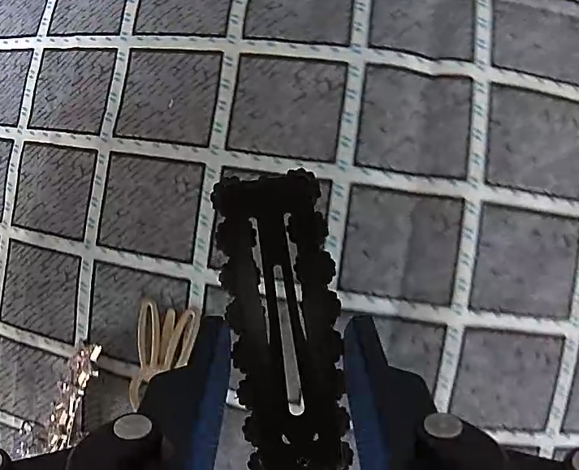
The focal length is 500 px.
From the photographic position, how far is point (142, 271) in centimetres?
16.6

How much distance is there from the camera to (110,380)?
0.17 m

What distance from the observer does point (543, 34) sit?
14.5cm

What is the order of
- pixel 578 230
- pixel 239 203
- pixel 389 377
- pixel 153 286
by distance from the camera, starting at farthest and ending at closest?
pixel 153 286 → pixel 578 230 → pixel 239 203 → pixel 389 377

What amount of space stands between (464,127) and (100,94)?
129 mm

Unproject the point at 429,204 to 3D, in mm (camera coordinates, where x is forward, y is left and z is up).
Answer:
(150, -43, 9)

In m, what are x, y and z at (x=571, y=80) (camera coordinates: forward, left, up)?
(0.143, -0.095, 0.051)

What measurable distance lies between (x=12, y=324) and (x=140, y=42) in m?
0.12

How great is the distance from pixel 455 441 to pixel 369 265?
0.270ft

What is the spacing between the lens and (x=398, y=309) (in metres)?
0.15

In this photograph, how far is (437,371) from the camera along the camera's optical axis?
0.488 ft

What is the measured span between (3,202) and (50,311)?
1.93 inches

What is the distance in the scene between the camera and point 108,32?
0.17 metres

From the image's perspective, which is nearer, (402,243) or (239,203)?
(239,203)

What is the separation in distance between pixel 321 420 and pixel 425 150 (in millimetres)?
86

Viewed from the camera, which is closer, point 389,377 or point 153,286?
point 389,377

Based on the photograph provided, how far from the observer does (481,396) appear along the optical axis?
14.7 cm

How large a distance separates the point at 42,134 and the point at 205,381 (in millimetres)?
130

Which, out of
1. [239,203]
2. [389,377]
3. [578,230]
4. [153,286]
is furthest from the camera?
[153,286]

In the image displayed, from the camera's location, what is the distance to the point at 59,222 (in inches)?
6.75

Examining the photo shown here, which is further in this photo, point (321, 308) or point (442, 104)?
point (442, 104)

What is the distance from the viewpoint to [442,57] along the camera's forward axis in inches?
5.91

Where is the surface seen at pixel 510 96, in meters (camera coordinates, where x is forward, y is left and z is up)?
(0.146, -0.072, 0.044)
